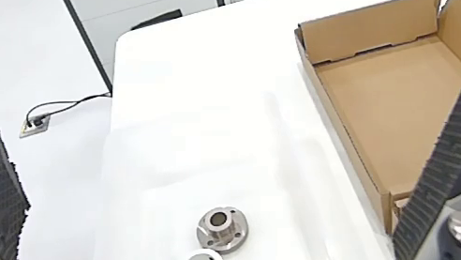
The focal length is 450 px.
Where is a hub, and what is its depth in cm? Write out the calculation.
Position in the image: (220, 224)
Endpoints: (200, 220), (245, 238)
Size in pixels = sqrt((245 - 200)^2 + (238 - 220)^2) = 48 px
Physical size: about 5.1 cm
Distance from the camera = focal length * physical size / size in pixels = 450 * 5.1 / 48 = 47.8 cm
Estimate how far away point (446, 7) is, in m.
0.646
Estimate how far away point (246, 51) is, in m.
0.742
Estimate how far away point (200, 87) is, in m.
0.699
